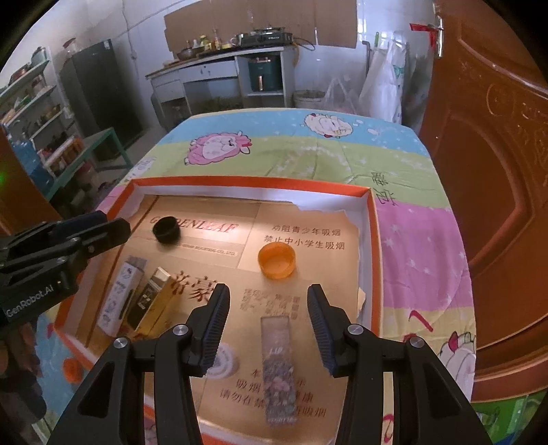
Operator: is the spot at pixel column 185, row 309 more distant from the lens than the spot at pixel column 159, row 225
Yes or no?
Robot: No.
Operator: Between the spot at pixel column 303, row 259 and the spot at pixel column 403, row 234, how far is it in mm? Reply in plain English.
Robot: approx 112 mm
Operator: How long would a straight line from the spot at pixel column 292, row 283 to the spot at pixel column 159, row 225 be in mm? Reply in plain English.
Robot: Around 153 mm.
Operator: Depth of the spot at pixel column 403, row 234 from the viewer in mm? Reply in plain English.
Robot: Around 189 mm.
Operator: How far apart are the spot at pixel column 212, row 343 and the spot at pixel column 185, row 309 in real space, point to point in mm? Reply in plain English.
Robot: ~97 mm
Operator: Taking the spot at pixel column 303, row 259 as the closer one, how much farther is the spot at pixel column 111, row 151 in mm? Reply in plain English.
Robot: by 1668 mm
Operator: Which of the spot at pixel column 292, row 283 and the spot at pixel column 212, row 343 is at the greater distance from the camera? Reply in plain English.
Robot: It's the spot at pixel column 292, row 283.
